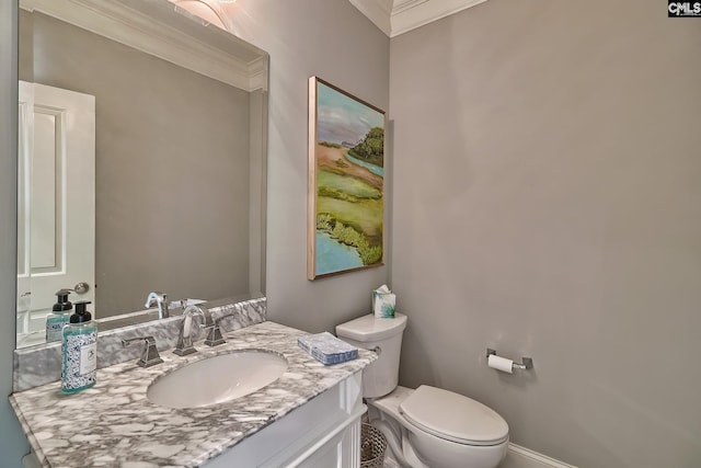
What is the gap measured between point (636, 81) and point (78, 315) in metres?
2.11

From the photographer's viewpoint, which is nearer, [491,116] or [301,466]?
[301,466]

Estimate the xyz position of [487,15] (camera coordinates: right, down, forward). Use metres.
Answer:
(0.74, -1.17, 1.66)

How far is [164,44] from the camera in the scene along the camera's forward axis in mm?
1003

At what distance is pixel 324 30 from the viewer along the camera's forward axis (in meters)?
1.54

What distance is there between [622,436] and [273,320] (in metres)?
1.61

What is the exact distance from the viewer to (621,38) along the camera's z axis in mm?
1339

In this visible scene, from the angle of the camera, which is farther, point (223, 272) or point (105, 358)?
point (223, 272)

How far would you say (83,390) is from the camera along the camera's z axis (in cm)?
71

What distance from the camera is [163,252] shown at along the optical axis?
3.33 feet

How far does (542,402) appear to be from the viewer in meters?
1.52

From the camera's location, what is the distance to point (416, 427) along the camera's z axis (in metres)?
1.33

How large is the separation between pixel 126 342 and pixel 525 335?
1679 mm

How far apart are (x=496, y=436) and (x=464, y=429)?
120 mm

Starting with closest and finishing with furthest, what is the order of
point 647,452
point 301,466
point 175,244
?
point 301,466 < point 175,244 < point 647,452

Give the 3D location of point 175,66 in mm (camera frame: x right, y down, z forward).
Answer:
(-587, -563, 1037)

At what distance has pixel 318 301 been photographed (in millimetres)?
1526

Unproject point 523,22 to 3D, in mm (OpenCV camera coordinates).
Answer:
(876, -1074, 1567)

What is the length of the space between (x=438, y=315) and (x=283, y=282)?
988 millimetres

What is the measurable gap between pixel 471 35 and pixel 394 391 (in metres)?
2.01

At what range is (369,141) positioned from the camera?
5.86 feet

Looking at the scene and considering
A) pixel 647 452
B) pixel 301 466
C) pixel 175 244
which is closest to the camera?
pixel 301 466

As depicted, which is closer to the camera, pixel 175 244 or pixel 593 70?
pixel 175 244
